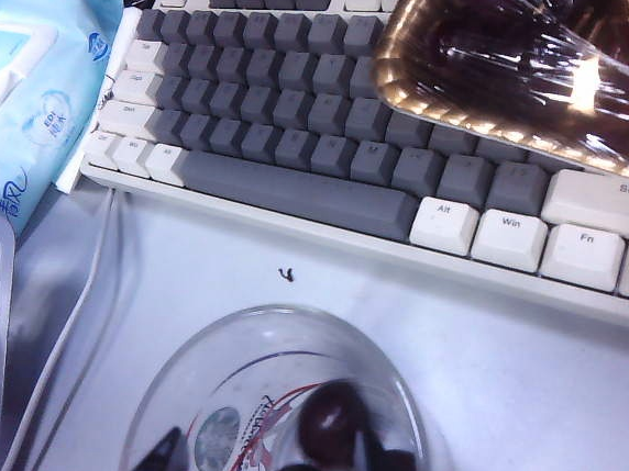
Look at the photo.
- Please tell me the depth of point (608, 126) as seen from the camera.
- 15.0 cm, roughly.
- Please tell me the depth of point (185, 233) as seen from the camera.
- 27.6 cm, roughly.
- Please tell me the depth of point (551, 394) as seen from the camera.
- 18.4 cm, roughly.
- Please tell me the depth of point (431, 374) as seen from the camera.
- 20.0 cm, roughly.
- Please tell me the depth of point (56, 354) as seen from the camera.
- 26.3 cm, roughly.
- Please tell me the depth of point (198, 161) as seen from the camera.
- 24.2 cm, roughly.
